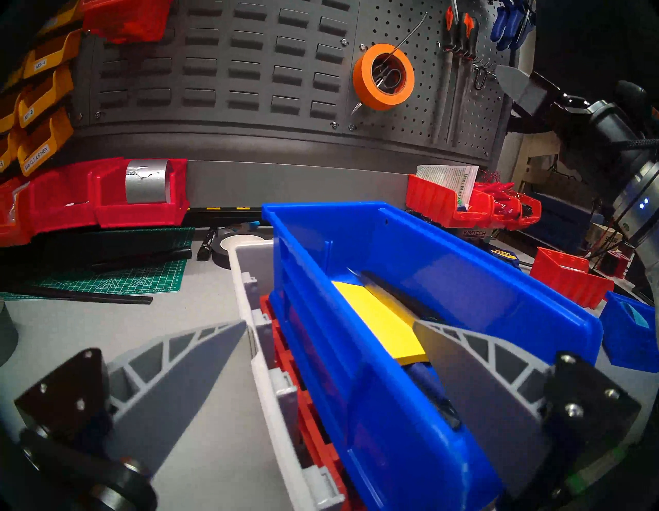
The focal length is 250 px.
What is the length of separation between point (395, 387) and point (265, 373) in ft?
0.189

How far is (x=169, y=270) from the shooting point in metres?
0.379

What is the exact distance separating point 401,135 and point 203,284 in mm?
498

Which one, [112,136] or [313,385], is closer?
[313,385]

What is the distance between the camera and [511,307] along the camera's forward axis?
0.129m

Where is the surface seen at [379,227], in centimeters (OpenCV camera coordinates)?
(4.4, -2.5, 21.8)

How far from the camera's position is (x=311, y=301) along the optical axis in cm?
11.5

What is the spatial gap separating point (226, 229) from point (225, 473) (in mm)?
428

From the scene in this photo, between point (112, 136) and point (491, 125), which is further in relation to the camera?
point (491, 125)

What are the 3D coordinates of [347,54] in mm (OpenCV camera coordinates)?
(36, -379, 423)

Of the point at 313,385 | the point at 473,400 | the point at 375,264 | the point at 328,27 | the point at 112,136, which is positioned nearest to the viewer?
the point at 473,400

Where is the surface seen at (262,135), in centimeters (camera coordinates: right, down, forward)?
(-12.2, -22.5, 44.7)

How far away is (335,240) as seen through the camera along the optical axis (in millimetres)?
208

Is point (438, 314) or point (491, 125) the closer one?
point (438, 314)

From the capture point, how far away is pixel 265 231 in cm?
57.1

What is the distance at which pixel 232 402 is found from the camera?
207 mm

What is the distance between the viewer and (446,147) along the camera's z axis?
58.1 cm

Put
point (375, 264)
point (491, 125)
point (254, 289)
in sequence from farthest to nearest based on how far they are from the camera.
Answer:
point (491, 125), point (375, 264), point (254, 289)

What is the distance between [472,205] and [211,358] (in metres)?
0.551

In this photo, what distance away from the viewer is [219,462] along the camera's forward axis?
0.522 feet

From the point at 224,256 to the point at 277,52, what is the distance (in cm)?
36.1

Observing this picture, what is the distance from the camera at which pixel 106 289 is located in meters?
0.309

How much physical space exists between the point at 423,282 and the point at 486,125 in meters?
0.657
